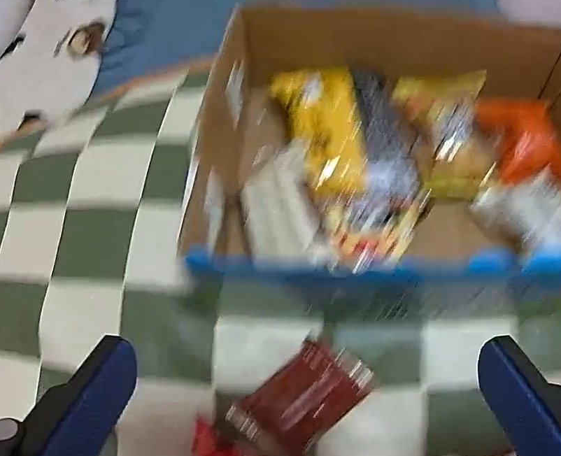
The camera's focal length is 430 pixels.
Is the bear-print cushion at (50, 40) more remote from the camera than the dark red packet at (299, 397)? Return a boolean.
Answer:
true
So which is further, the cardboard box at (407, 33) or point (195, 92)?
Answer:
Depth comparison of the cardboard box at (407, 33) and point (195, 92): the farther is point (195, 92).
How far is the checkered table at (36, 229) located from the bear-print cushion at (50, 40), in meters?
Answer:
Between the checkered table at (36, 229) and the bear-print cushion at (50, 40), the distance is 0.966 m.
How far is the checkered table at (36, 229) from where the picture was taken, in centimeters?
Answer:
The camera sees the checkered table at (36, 229) at a depth of 36.5 cm.
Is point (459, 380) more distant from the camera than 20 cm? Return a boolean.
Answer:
true
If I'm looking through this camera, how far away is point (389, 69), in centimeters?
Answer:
Point (389, 69) has a depth from the camera of 39.3 cm.
